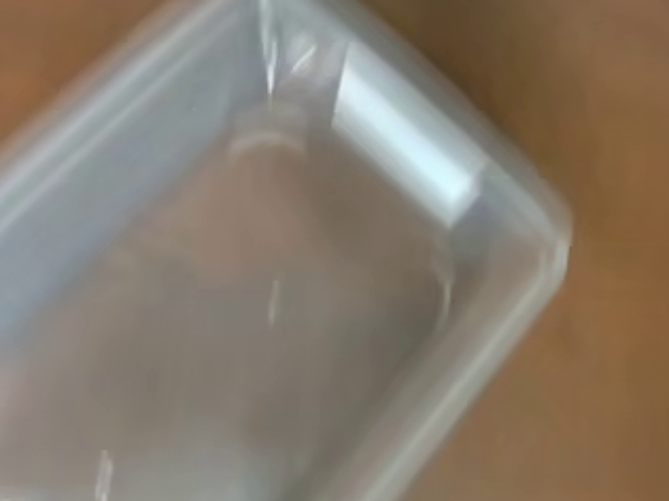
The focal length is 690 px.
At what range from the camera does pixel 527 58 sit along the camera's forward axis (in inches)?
15.84

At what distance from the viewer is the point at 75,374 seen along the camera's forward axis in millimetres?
357

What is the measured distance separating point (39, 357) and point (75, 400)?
26 millimetres

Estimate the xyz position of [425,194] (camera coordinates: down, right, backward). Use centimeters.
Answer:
(-3.1, 5.1, -38.1)

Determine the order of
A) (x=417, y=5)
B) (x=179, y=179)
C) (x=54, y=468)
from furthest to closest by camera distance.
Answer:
(x=417, y=5) → (x=179, y=179) → (x=54, y=468)

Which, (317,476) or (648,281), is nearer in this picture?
(317,476)

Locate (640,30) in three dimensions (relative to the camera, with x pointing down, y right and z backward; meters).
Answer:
(-0.139, 0.190, -0.410)

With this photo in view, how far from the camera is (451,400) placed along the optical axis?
0.36 metres

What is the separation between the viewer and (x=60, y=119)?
0.38 metres

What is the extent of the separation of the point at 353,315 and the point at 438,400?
0.06 meters

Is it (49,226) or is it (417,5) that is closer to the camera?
(49,226)

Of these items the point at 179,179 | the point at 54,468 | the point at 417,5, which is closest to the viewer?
the point at 54,468

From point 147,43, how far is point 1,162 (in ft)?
0.30

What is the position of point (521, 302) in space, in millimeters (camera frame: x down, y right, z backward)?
(29, 105, -375)

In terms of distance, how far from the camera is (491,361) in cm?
36.8

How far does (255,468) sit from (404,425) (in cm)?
7.7

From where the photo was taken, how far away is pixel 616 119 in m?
0.40

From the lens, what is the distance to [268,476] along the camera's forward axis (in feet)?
1.15

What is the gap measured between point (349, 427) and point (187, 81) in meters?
0.18

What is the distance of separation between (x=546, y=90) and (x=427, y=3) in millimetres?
85

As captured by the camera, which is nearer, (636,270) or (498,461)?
(498,461)

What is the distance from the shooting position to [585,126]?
397mm

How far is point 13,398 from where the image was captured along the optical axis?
354 mm
